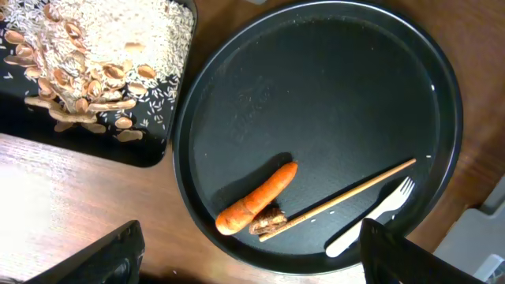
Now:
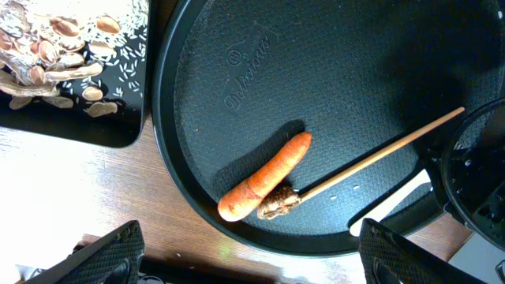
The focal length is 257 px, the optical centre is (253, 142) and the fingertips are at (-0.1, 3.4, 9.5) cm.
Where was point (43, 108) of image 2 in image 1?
[80, 132]
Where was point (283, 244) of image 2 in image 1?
[268, 261]
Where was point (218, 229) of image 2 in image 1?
[213, 244]
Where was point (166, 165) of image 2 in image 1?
[178, 182]
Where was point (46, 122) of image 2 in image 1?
[80, 144]
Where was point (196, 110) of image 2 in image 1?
[207, 139]
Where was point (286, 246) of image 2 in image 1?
[271, 264]
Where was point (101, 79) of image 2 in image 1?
[132, 111]
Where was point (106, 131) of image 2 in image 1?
[129, 154]
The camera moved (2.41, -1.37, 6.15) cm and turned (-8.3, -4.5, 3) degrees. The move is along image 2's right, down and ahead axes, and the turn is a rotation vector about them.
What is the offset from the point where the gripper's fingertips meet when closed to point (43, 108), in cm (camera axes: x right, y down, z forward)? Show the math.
Match in image 1: (80, 132)
Lens distortion: small
Corrected for the turn = (80, 132) rotated by (8.3, 4.5, -3) degrees = (105, 104)
Shift in x = 105 - 43 = 62 px
Pixels from centre = 105 - 253 = -148 px
Depth = (focal length * move right - pixels from centre * move ahead) / shift = (257 * 2.41 - (-148) * 6.15) / 62 = (619.37 - (-910.2)) / 62 = 1529.57 / 62 = 24.7 cm
Right of the camera ≈ -20.4 cm
Down from the camera ≈ -3.3 cm
From the fingertips = (right, down, depth) - fingertips = (-20.4, -3.3, 24.7) - (-0.1, 3.4, 9.5) = (-20.3, -6.7, 15.2) cm
Between the fingers? no
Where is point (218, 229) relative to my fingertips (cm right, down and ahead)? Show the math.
Match in image 1: (213, 244)
Lens distortion: small
Corrected for the turn = (213, 244) rotated by (8.3, 4.5, -3) degrees = (239, 204)
Shift in y = 204 - 229 = -25 px
Pixels from centre = 204 - 142 = 62 px
Depth = (focal length * move down - pixels from centre * move ahead) / shift = (257 * (-1.37) - 62 * 6.15) / (-25) = (-352.09 - 381.3) / (-25) = -733.39 / (-25) = 29.3 cm
Right of the camera = (x - centre x) * depth / focal length = (218 - 253) * 29.3 / 257 = -4.0 cm
Down from the camera = (y - centre y) * depth / focal length = (229 - 142) * 29.3 / 257 = 9.9 cm
From the fingertips = (right, down, depth) - fingertips = (-4.0, 9.9, 29.3) - (-0.1, 3.4, 9.5) = (-3.9, 6.5, 19.8) cm
Between the fingers? no
